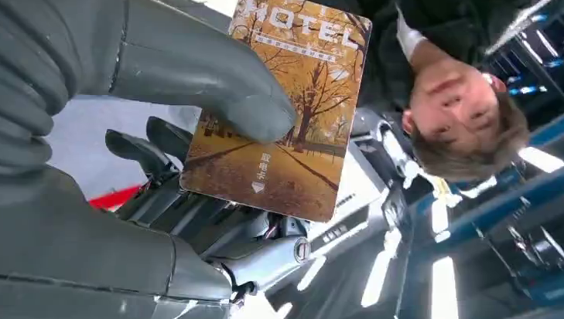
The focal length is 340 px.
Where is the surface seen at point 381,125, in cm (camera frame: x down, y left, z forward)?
(-20.0, -58.3, 198.1)

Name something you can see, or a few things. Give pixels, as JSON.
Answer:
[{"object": "card", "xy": [302, 69]}]

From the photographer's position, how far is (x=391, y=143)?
1.933 metres

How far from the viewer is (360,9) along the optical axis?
596 mm

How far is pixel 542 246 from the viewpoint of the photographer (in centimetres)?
173.4

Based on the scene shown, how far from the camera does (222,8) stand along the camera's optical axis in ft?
2.020

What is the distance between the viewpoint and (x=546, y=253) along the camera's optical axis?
67.41 inches

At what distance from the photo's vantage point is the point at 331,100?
0.123 meters

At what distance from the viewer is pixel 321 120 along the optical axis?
12.1 centimetres

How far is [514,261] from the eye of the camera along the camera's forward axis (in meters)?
1.812
